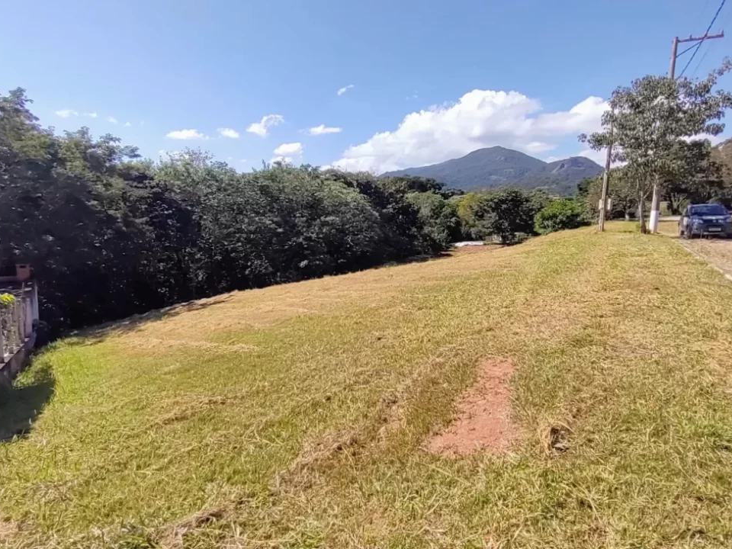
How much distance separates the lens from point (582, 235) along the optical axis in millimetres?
15608

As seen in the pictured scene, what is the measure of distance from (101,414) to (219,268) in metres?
14.4

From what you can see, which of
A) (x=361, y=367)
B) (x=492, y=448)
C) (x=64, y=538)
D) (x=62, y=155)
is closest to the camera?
(x=64, y=538)

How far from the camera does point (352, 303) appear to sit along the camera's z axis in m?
8.02

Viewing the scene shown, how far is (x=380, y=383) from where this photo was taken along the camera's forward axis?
384cm

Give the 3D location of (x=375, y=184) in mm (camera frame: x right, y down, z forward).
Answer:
(540, -4881, 24822)

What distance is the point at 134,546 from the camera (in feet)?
6.91

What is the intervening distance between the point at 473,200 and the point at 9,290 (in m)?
28.1

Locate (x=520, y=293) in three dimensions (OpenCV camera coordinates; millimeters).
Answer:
(2272, 283, 6690)

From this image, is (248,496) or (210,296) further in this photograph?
(210,296)

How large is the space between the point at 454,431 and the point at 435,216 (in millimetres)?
27333

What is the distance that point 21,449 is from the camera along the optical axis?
3305 mm

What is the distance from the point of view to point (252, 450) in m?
2.91

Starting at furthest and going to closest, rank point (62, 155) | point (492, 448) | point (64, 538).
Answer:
1. point (62, 155)
2. point (492, 448)
3. point (64, 538)

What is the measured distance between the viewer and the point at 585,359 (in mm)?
3717

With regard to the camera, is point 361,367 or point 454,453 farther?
point 361,367

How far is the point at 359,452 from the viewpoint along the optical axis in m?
2.78

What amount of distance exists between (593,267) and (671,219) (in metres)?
26.1

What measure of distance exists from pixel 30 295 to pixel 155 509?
856cm

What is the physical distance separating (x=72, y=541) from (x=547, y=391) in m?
2.86

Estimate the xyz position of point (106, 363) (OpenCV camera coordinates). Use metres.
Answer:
(-3.32, 1.14, 6.00)

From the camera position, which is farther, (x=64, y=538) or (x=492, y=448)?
(x=492, y=448)

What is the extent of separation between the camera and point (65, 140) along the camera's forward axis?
12.4 meters
